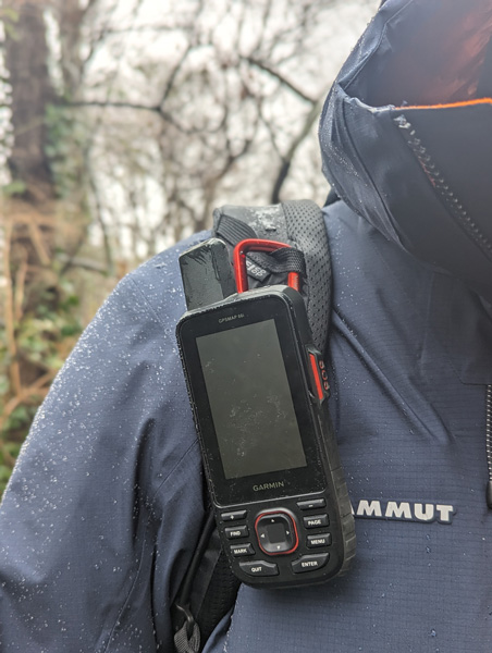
Work out how far the backpack shoulder strap at pixel 294,234 is from the camera's viewpoint. Use millimetres.

536 mm

Work out how far the gps device screen at pixel 250,401 is from the camera's viewpoint. Use millimetres.

486 mm

Work out how far the garmin gps device at pixel 265,435 is from the camera's viewpoint. Use millimetres.

485 mm

Work out how far the red carabiner at pixel 257,247 is from the camera's viewpoint. Use millimetres.

518 mm

Work out how far the spot at pixel 306,364 is from the camera's viewpoint. Use millimetres.

472 mm

Work out how far the spot at pixel 425,253 is from the camera's viewpoint. Use millimetres.

478 mm

How much distance separates the camera from the spot at pixel 323,551 in millimetres?

466 mm

From this vantage point, how far off is the spot at pixel 69,458 in millimetres?

514 mm

